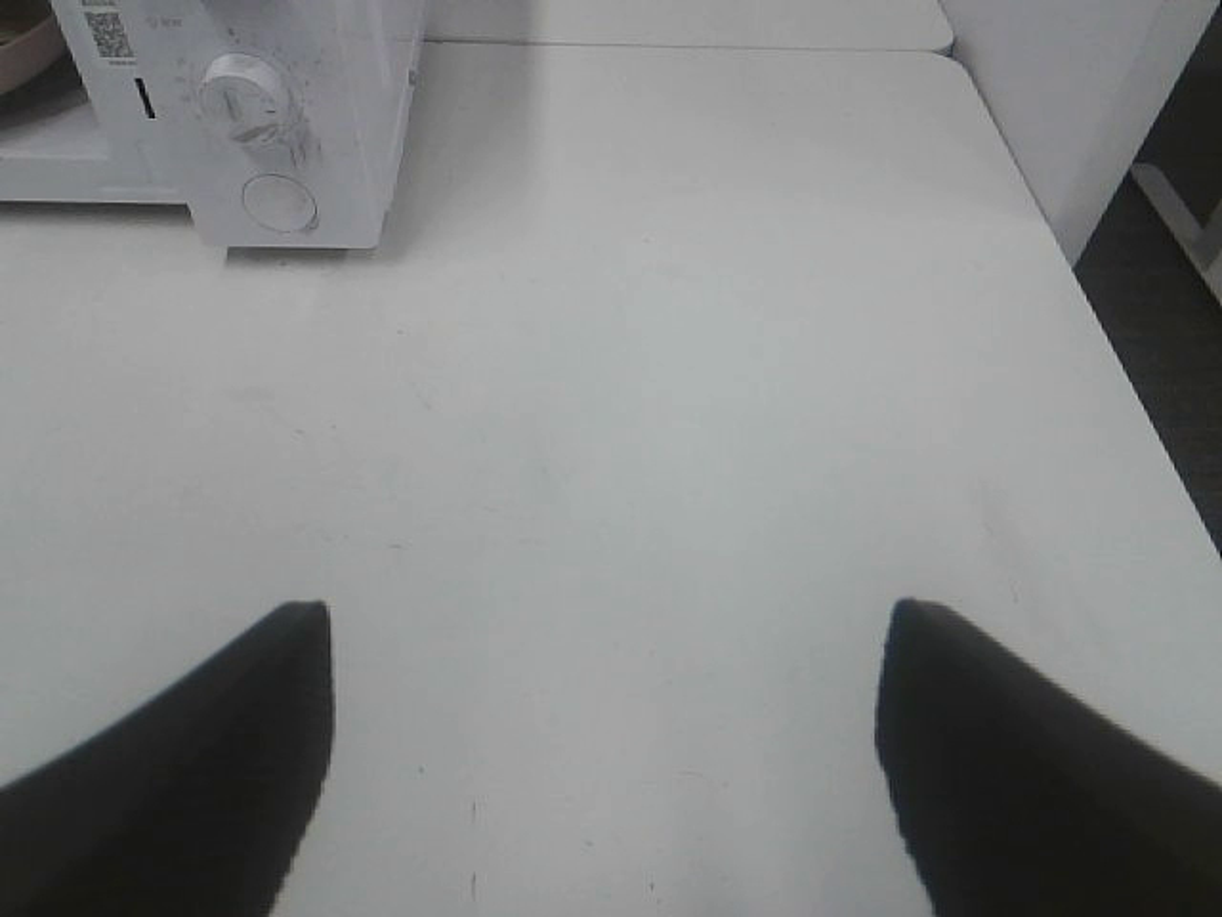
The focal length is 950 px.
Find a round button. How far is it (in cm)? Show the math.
Pixel: (279, 201)
Endpoints: (243, 203), (314, 203)
Size in pixels = 314 - 243 = 71 px
Actual size ≈ 3.5 cm
Distance from the camera = focal length * actual size / size in pixels = 950 * 3.5 / 71 = 46.8 cm
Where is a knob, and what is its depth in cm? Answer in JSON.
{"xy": [241, 98], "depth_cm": 42.3}
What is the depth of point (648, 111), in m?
0.630
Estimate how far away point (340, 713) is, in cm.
36.0
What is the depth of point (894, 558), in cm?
40.9
